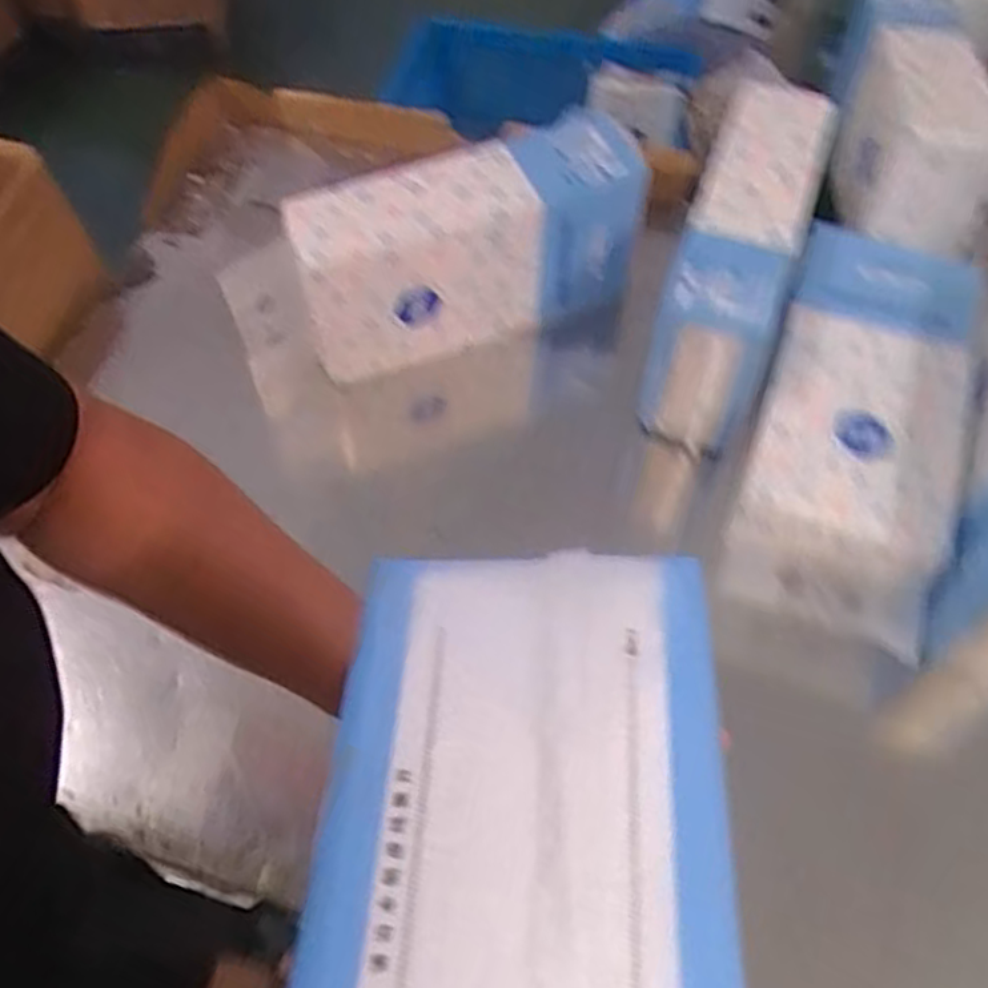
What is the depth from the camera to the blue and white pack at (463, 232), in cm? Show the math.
Edges: (303, 299), (647, 191)
Real size parallel to the image plane: about 34.1 cm
Apparent size = sqrt((647 - 303)^2 + (299 - 191)^2) = 361 px
Focal length: about 890 px
Distance = focal length * real size / apparent size = 890 * 34.1 / 361 = 84.1 cm
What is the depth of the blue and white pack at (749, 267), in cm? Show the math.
Edges: (790, 84), (680, 446)
Real size parallel to the image plane: about 35.5 cm
Apparent size = sqrt((790 - 680)^2 + (446 - 84)^2) = 378 px
Distance = focal length * real size / apparent size = 890 * 35.5 / 378 = 83.6 cm
